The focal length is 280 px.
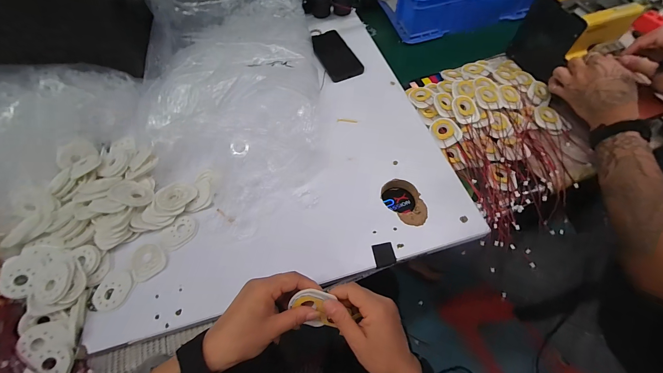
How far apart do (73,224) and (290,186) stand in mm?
344

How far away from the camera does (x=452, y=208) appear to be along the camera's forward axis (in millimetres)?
463

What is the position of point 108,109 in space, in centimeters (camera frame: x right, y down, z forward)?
(-41.3, -14.2, 52.5)

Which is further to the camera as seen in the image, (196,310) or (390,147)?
(390,147)

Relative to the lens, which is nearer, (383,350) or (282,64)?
(383,350)

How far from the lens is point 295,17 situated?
2.203 feet

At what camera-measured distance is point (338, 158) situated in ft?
1.68

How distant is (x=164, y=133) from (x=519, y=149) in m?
0.64

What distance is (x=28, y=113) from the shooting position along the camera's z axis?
0.49 metres

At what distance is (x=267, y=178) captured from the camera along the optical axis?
1.609 feet

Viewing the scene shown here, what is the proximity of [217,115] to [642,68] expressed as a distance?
0.76 m

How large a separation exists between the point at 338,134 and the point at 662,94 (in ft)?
1.97

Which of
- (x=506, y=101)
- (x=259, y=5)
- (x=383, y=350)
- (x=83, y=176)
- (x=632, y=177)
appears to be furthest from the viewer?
(x=259, y=5)

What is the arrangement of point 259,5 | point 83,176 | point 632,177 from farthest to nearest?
point 259,5 → point 83,176 → point 632,177

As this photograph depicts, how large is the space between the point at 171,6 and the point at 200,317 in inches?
23.54

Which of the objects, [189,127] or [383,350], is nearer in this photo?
[383,350]

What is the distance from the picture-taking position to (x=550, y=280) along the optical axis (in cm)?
55.0

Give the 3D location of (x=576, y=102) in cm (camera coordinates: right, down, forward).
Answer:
(44.3, -15.2, 51.3)

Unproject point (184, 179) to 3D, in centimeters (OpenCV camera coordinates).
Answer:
(-25.2, -1.2, 48.7)

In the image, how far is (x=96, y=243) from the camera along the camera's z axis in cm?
43.5

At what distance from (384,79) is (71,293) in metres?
0.66

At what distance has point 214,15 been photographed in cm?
66.7

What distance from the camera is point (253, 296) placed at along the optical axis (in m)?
0.31
